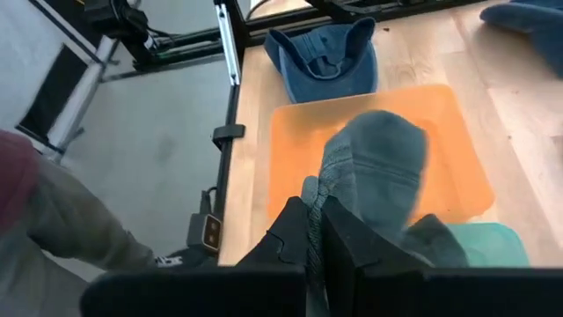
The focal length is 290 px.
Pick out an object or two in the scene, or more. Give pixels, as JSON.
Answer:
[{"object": "hat", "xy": [379, 172]}]

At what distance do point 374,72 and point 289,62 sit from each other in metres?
0.146

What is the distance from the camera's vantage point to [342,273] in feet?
0.224

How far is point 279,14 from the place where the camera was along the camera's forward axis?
2.099 feet

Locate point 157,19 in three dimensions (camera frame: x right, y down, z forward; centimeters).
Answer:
(-120.8, -135.8, 270.5)

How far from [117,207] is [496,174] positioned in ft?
5.918

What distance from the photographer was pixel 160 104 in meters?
2.015

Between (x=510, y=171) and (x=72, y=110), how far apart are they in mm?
2683

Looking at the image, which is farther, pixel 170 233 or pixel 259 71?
pixel 170 233

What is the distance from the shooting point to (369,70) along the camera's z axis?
47.6 centimetres

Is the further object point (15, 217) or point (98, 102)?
point (98, 102)

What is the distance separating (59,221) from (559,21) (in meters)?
1.037

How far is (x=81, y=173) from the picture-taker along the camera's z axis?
1867 millimetres

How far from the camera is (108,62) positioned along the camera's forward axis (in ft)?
8.220

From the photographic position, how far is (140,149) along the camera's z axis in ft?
6.033

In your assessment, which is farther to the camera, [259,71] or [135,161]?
[135,161]

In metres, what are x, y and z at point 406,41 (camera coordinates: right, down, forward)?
(0.238, -0.227, 0.537)

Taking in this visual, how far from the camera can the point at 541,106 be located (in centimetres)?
40.9
